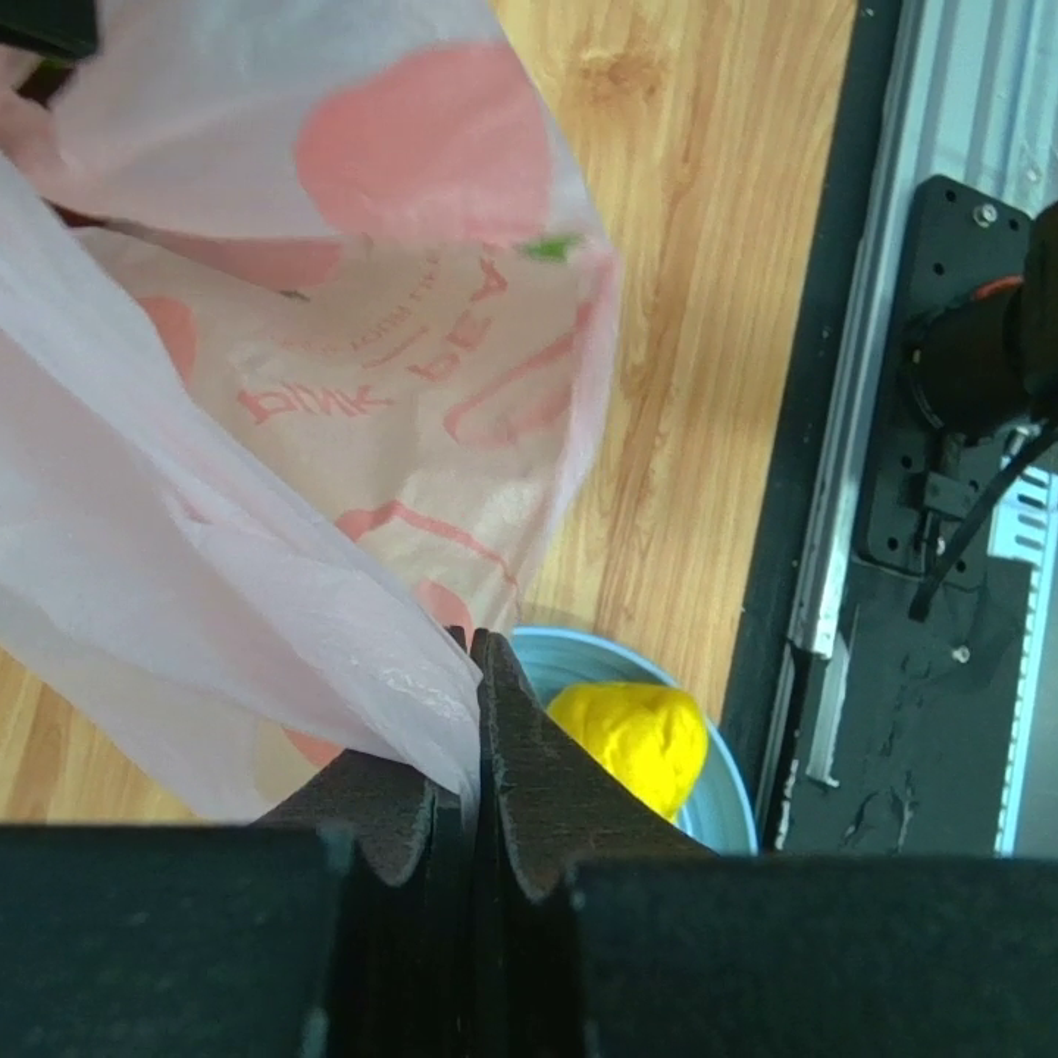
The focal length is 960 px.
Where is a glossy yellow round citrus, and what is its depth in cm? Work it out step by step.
Position in the image: (634, 722)
Endpoints: (594, 683), (696, 776)
Apparent size = sqrt((696 - 594)^2 + (776 - 683)^2) = 138 px
Real size: about 5.0 cm
Depth = focal length * real size / apparent size = 960 * 5.0 / 138 = 34.8 cm
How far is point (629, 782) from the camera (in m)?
0.336
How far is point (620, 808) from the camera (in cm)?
8.1
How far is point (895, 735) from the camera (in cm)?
44.3
